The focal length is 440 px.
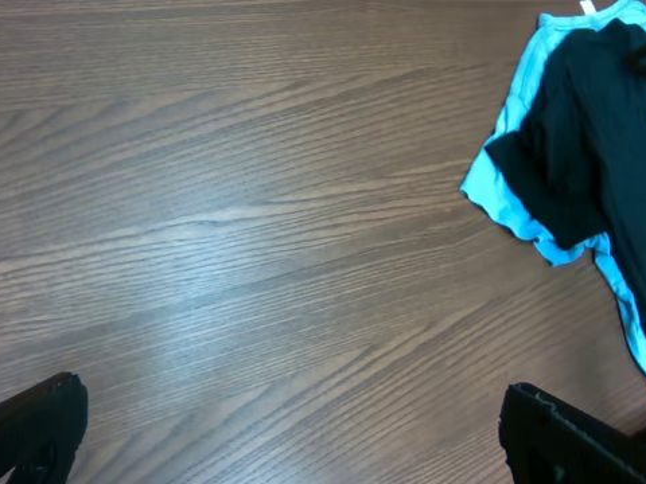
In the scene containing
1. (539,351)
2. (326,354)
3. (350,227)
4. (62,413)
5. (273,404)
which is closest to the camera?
(62,413)

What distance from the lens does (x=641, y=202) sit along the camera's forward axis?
602 millimetres

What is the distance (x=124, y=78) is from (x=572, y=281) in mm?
554

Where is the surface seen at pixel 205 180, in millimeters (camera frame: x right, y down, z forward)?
(-110, -57, 401)

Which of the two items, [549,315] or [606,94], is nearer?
[549,315]

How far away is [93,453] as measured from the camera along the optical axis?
0.323 metres

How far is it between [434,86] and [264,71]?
211 millimetres

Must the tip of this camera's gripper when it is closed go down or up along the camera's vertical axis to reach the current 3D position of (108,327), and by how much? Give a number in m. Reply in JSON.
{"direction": "down", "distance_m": 0.036}

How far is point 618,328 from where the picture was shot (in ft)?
1.862

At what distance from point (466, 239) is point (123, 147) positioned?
1.217 feet

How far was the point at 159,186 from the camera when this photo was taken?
1.260 feet

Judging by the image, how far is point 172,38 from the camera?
0.418 m

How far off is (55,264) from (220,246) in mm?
135

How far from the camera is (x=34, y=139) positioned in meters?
0.351

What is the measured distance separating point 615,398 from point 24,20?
0.746 meters

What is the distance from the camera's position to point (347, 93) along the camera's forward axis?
484mm

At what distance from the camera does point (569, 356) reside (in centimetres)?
52.8

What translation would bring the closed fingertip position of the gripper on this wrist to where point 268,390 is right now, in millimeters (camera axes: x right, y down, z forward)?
(-42, 98, 290)

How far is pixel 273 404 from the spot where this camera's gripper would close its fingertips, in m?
0.311

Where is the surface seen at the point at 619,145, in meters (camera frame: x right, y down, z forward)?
(0.400, -0.130, 0.613)

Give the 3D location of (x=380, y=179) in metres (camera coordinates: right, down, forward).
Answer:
(0.060, -0.067, 0.476)

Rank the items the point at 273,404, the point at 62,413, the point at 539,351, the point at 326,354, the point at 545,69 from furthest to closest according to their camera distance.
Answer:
the point at 545,69 → the point at 539,351 → the point at 326,354 → the point at 273,404 → the point at 62,413

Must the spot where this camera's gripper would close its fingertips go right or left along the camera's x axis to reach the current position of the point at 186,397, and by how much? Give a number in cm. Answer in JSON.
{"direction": "left", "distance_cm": 10.7}

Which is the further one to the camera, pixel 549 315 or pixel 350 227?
pixel 549 315

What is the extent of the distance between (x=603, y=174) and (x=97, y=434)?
64.6 cm

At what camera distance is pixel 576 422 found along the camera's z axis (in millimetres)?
75

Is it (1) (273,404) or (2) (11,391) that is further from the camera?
(1) (273,404)
